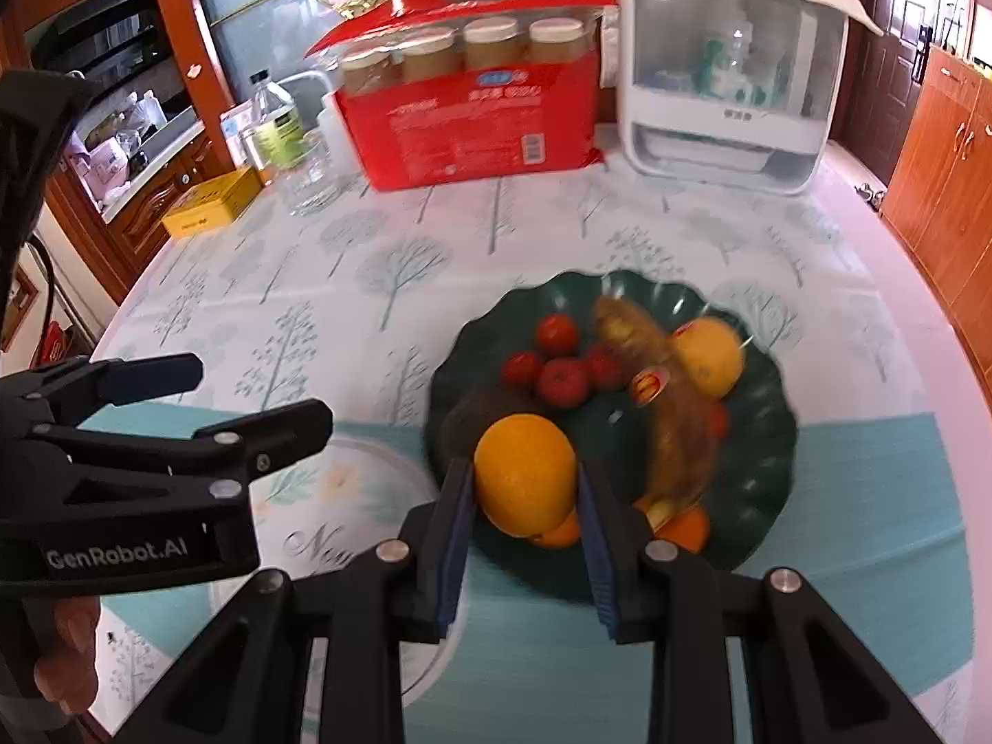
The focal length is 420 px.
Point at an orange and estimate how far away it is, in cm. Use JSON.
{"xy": [525, 474], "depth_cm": 11.2}
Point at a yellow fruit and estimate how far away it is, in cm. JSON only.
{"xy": [709, 356], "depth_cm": 24.0}
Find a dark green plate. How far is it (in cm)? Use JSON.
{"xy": [764, 494], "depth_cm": 21.0}
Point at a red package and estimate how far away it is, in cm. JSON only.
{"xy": [469, 129], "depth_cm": 41.3}
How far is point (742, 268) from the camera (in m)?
0.352
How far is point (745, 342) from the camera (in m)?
0.274
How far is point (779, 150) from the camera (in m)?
0.386
